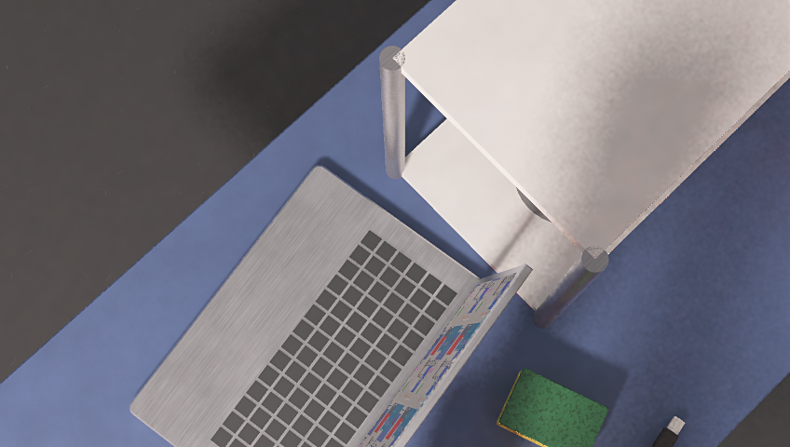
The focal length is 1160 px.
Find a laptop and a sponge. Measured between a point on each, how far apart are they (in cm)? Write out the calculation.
Laptop: at (325, 332), depth ≈ 116.4 cm
Sponge: at (551, 413), depth ≈ 111.7 cm
Difference in the image plane ≈ 23.2 cm
Depth difference = 116.4 - 111.7 = 4.7 cm
Straight-line distance = sqrt(difference in the image plane^2 + depth difference^2) = sqrt(23.2^2 + 4.7^2) = 23.7 cm
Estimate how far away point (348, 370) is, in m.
1.155
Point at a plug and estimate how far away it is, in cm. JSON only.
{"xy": [669, 433], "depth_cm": 113.8}
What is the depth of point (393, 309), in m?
1.167
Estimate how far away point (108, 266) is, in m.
1.837
